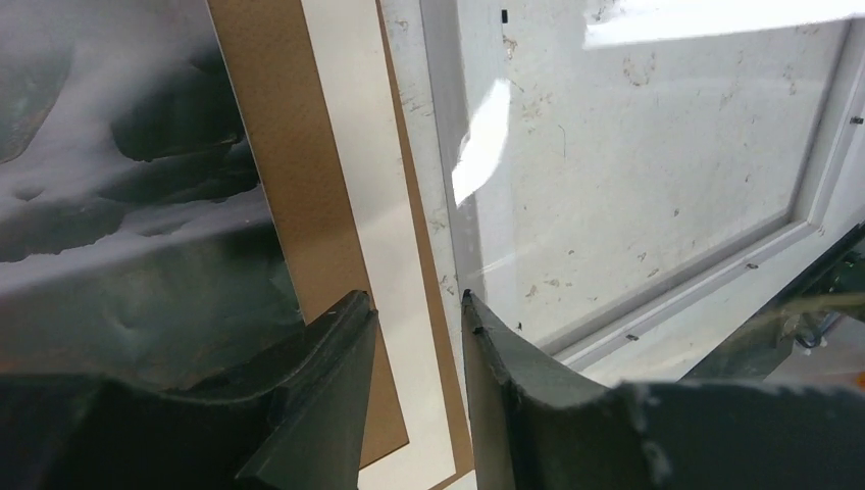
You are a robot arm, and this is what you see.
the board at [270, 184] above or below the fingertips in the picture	Above
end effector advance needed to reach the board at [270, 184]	3.8 centimetres
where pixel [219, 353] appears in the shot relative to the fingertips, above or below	Below
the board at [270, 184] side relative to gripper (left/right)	Left
